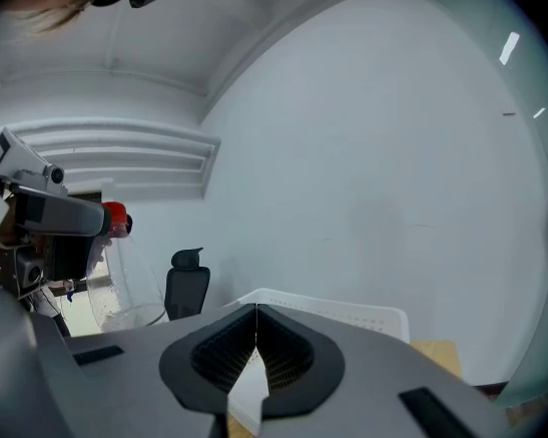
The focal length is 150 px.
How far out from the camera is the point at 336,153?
28.20 inches

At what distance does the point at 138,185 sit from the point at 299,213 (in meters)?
1.45

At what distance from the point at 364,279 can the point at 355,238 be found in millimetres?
210

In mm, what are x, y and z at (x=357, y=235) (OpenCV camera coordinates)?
(400, 74, 686)

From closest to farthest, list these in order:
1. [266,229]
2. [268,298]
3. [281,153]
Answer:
[268,298]
[281,153]
[266,229]

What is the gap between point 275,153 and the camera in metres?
0.94

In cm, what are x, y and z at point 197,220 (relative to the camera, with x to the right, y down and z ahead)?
(-82.6, 0.7, 152.6)

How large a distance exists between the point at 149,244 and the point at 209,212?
2.210ft

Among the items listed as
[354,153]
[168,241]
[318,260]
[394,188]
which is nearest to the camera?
[394,188]

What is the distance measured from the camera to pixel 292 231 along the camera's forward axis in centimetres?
91.8

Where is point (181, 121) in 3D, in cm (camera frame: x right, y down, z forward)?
(-103.9, -114.6, 140.6)

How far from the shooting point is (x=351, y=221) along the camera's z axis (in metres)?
0.70

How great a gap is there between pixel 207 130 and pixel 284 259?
60.65 inches

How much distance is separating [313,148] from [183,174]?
1.37 metres

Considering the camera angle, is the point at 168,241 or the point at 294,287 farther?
the point at 168,241

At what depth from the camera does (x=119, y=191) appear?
3.145 ft

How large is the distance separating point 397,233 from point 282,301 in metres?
0.58

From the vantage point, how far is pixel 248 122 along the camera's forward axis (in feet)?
3.47

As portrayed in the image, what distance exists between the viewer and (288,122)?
86.0cm

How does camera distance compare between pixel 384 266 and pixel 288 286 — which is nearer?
pixel 384 266

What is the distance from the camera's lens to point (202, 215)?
157.1cm

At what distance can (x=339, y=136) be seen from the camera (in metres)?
0.69

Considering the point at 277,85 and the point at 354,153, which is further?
the point at 277,85
